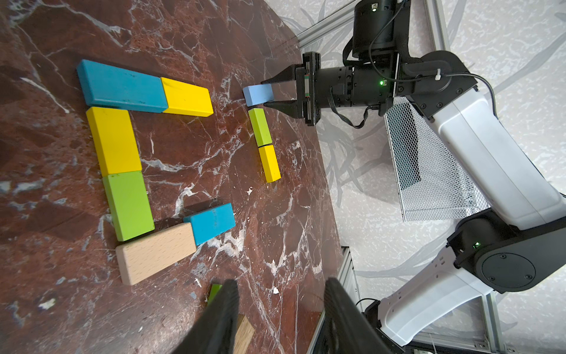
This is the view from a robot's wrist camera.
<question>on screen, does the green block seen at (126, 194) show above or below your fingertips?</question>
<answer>The green block seen at (126, 194) appears above the fingertips in the photo.</answer>
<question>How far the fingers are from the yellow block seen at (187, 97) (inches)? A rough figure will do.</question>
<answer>Looks like 8 in.</answer>
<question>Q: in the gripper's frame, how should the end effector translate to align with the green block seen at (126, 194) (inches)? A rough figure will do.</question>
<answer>5 in to the left and 0 in up.</answer>
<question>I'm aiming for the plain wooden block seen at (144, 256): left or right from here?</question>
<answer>For the plain wooden block seen at (144, 256), it's left.</answer>
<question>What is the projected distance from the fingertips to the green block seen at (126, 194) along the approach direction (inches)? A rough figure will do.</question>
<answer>About 3 in.</answer>
